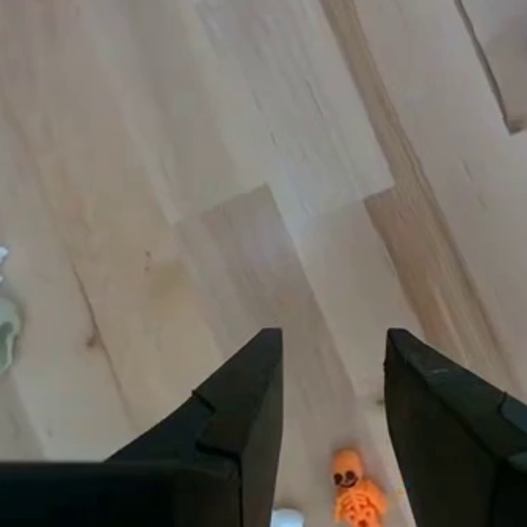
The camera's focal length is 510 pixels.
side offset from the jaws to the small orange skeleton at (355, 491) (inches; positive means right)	+0.4
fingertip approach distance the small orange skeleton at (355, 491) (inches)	2.0
